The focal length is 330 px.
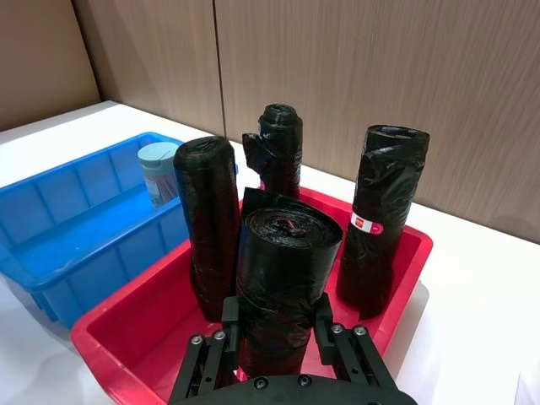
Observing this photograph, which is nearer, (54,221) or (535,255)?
(535,255)

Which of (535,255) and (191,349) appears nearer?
(191,349)

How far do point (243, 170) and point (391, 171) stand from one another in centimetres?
32.7

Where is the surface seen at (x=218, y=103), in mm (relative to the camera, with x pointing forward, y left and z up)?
(595, 90, 179)

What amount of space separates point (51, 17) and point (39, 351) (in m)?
0.678

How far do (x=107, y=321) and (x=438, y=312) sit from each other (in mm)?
286

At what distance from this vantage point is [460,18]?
0.332 m

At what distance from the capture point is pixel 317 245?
0.135m

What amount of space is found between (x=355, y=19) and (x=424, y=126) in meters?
0.153

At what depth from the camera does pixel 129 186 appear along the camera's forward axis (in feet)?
1.546

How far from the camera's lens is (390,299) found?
0.300m

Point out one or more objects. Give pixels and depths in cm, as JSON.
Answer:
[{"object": "red bin", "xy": [127, 333], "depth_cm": 25.0}, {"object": "blue box", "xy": [68, 229], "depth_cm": 40.6}]

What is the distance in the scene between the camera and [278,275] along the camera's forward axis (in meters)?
0.134

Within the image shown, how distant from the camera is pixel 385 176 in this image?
0.787 feet

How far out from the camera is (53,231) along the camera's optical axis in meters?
0.400

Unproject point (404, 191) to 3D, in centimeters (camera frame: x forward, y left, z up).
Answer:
(24.6, -10.1, 0.9)

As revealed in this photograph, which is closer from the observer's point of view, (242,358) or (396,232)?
(242,358)

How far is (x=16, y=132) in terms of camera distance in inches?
25.54
